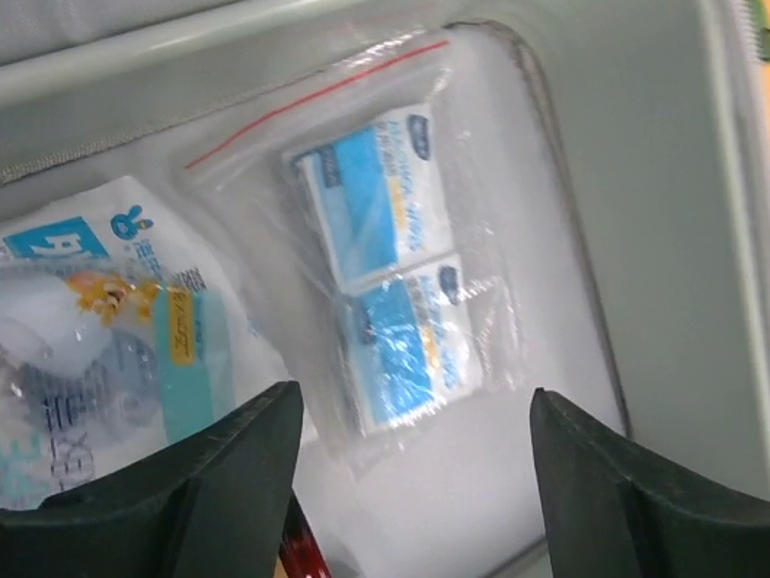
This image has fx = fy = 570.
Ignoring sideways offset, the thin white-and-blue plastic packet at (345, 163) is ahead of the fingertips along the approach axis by 6.9cm.
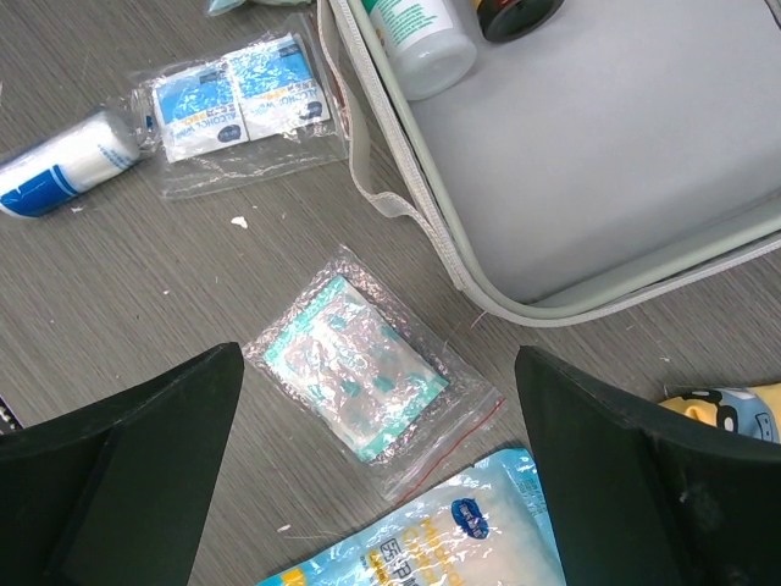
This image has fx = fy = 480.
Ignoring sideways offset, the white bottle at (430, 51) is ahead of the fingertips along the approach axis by 15.5cm.
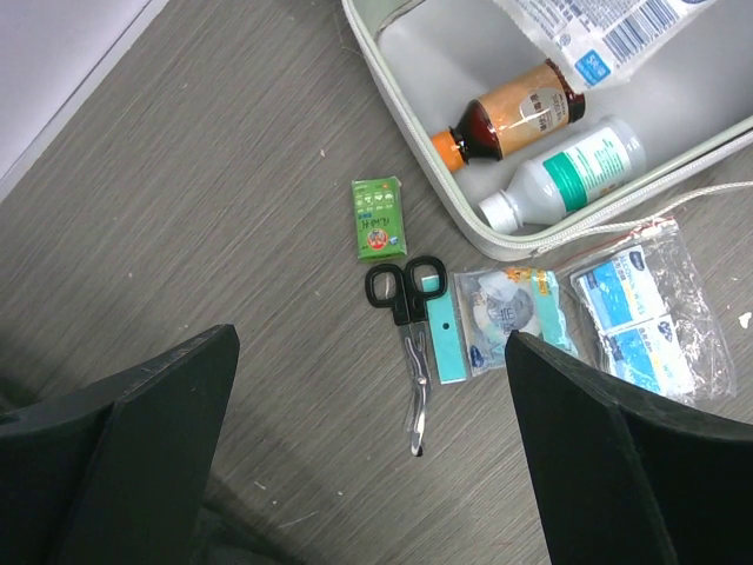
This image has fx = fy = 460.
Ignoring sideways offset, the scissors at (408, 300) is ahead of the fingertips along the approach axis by 12.9cm.
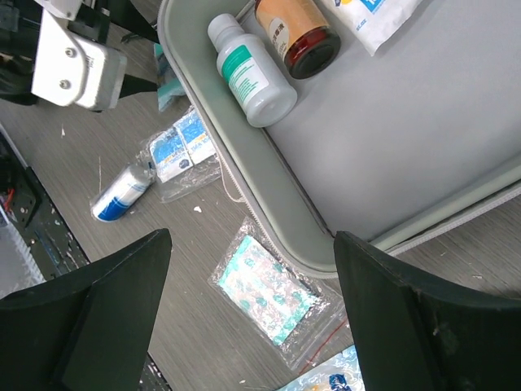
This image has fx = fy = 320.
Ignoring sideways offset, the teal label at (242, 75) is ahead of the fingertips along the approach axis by 15.6cm.
